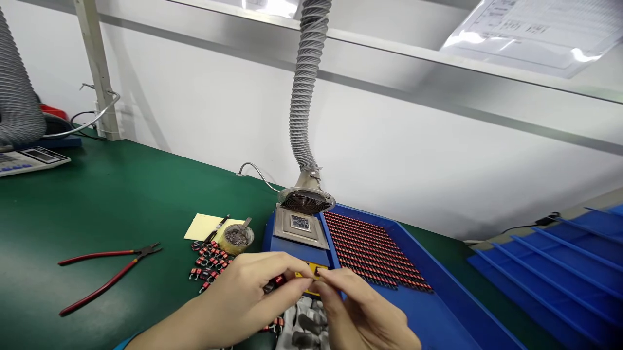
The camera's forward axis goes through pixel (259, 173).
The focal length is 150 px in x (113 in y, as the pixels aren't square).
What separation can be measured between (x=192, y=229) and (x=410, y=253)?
750 mm

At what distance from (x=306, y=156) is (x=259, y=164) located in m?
0.304

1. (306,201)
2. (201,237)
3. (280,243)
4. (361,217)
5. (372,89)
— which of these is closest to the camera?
(280,243)

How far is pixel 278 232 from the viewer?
0.383 m

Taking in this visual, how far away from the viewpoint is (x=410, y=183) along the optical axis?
691 millimetres

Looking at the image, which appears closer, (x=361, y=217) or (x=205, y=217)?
(x=205, y=217)

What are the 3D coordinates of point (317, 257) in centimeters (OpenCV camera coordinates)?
(13.2, 25.5, 34.9)

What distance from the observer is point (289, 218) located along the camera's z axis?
0.434 m

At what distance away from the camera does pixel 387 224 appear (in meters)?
0.666

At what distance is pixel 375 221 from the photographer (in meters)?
0.678

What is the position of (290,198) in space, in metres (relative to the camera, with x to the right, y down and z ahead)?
(0.094, 0.101, 0.472)

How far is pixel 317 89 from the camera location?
567 millimetres

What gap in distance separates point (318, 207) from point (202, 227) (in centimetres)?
35.7

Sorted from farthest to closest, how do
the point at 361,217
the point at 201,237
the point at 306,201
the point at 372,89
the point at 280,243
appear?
the point at 361,217 > the point at 372,89 > the point at 306,201 > the point at 201,237 > the point at 280,243

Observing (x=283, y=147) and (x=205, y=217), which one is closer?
(x=205, y=217)

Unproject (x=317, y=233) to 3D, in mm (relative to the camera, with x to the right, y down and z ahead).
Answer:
(155, 212, 411)

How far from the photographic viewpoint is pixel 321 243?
384 millimetres

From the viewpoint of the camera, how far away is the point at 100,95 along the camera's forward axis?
2.229ft

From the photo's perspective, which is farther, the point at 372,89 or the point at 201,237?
the point at 372,89

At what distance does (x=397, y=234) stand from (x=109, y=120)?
4.930 feet

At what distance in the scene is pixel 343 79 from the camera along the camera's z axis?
529 millimetres

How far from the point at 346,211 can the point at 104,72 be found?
1314 mm

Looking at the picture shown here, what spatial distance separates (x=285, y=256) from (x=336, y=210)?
65.1 centimetres
